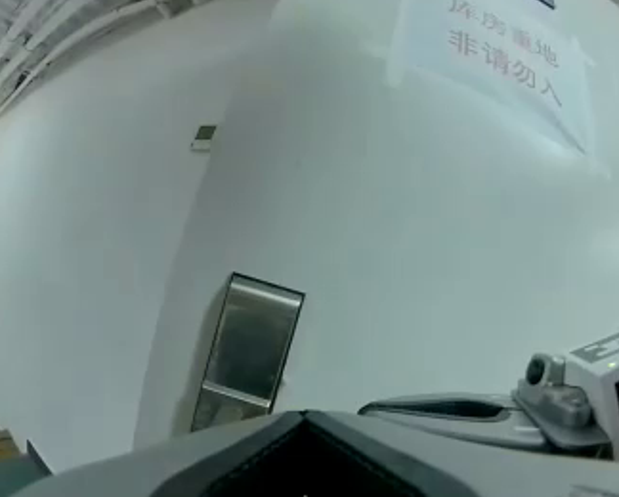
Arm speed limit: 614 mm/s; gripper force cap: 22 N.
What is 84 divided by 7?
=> 12
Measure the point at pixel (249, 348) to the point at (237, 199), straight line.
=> 5.6 in
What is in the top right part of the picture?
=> A paper notice with Chinese writing
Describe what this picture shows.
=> A tilted wide-angle view shows pale white surfaces with a paper notice in Chinese, a dark-framed metallic panel, and parts of grey equipment along the bottom edge.
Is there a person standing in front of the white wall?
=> No, nobody is visible.
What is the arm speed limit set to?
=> The arm speed limit is set to 614 mm/s.
